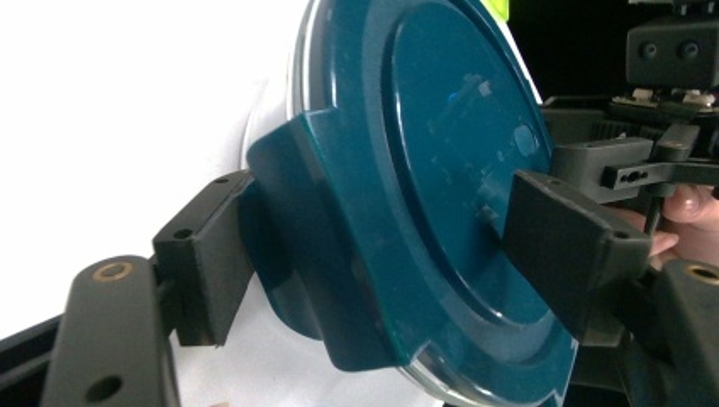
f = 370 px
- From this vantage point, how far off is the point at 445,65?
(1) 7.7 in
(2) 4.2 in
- (2)
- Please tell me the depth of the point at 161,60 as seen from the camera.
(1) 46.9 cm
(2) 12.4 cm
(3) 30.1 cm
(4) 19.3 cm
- (2)
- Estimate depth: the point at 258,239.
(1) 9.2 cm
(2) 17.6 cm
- (1)
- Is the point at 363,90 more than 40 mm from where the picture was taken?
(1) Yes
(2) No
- (1)
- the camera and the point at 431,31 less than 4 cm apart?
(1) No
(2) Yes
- (1)
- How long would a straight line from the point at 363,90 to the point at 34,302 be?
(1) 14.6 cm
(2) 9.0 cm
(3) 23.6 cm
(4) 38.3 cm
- (2)
